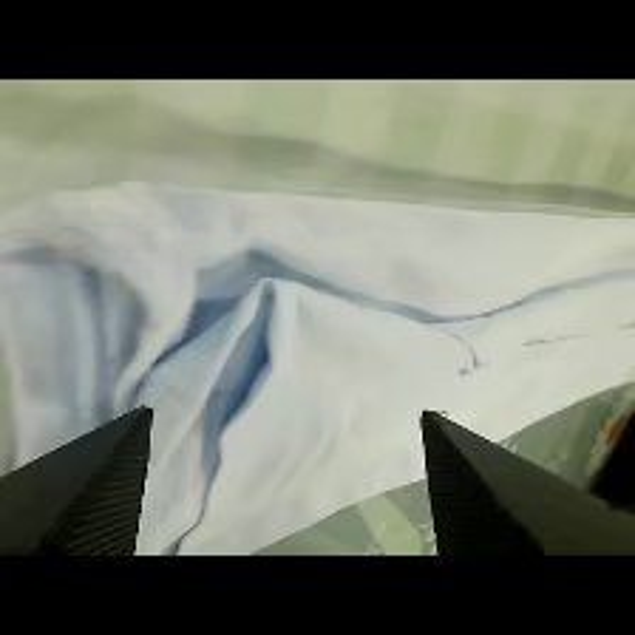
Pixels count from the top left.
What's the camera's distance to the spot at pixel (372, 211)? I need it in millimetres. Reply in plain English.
Roughly 299mm from the viewpoint.

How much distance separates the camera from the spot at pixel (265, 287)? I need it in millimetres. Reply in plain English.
About 274mm.

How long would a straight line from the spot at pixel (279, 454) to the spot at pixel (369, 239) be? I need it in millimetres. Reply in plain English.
Roughly 115mm in a straight line.

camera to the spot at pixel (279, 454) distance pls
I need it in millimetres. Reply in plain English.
Depth: 338mm.

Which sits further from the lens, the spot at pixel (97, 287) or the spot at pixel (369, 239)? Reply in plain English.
The more distant is the spot at pixel (369, 239).

